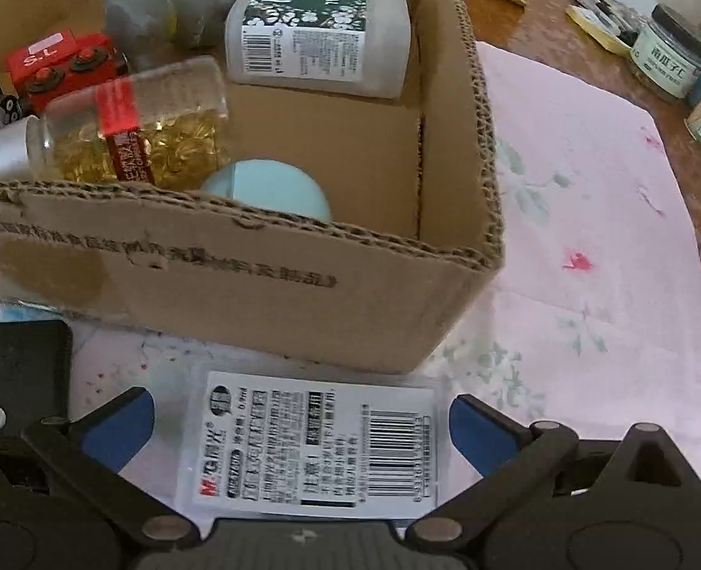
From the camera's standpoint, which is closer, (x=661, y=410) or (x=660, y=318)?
(x=661, y=410)

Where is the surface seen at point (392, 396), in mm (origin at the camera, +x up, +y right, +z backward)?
(-40, 15, -162)

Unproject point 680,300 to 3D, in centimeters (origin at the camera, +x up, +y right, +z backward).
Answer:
(-0.8, 19.4, -21.7)

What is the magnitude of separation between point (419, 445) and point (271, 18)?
0.610ft

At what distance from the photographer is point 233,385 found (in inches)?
5.80

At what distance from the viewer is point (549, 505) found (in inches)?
2.34

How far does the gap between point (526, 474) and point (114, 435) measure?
94mm

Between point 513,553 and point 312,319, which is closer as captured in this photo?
point 513,553

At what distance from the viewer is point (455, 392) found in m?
0.17

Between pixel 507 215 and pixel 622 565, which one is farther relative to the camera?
pixel 507 215

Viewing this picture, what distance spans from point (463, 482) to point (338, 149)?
144 mm

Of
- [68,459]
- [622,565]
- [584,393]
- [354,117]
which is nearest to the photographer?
[622,565]

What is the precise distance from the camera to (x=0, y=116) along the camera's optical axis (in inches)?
6.01

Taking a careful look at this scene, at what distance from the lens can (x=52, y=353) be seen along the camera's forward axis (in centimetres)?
13.8

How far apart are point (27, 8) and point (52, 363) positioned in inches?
8.94

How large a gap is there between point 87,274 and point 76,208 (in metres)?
0.03

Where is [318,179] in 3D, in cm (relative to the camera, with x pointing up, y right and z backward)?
(4.3, -1.3, -18.4)

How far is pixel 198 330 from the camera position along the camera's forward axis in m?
0.14

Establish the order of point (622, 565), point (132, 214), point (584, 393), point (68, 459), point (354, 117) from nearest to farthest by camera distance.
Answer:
point (622, 565), point (68, 459), point (132, 214), point (584, 393), point (354, 117)

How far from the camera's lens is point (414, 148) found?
0.20 meters

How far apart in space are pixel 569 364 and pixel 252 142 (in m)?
0.17

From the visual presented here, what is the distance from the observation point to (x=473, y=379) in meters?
0.17

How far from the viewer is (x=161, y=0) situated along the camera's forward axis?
17.8 cm
